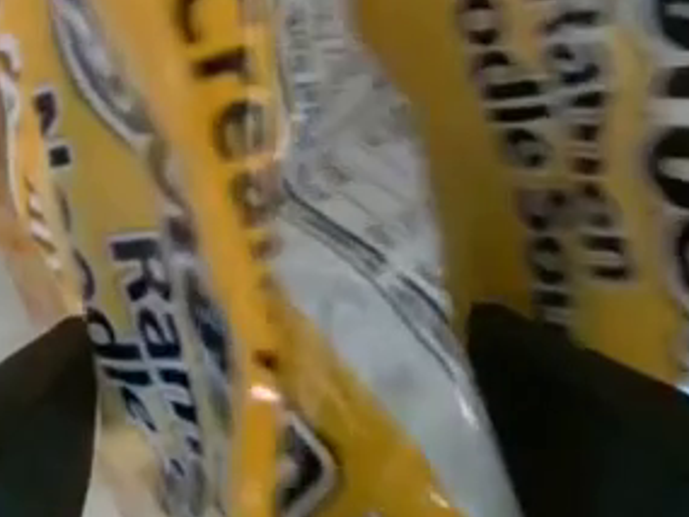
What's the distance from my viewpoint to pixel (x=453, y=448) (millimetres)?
It's about 84 mm away.
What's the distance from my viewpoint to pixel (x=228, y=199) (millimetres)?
It's about 73 mm away.
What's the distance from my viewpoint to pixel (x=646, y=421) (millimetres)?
It's about 81 mm away.
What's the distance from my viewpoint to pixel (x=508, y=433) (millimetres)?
It's about 101 mm away.
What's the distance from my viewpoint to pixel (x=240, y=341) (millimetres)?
It's about 76 mm away.
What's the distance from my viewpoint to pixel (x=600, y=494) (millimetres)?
It's about 85 mm away.
